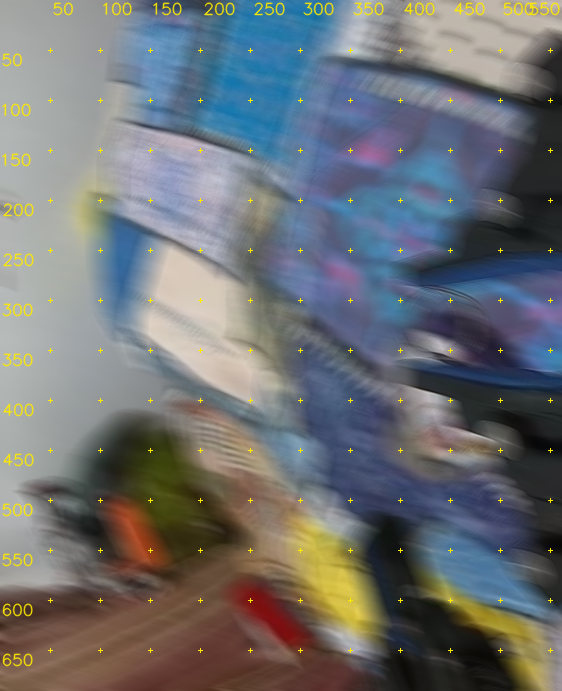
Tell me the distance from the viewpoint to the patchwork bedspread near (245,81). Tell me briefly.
Roughly 45.2 centimetres from the viewpoint.
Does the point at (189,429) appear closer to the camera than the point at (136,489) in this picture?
Yes.
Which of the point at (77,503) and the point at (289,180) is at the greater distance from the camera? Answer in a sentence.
The point at (77,503) is more distant.
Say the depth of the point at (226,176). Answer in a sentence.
The depth is 51.8 centimetres.
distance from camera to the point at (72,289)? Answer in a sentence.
That's 135.5 centimetres.
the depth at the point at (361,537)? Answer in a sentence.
It's 16.2 centimetres away.
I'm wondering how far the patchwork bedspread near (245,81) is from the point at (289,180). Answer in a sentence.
That's roughly 22.2 centimetres.
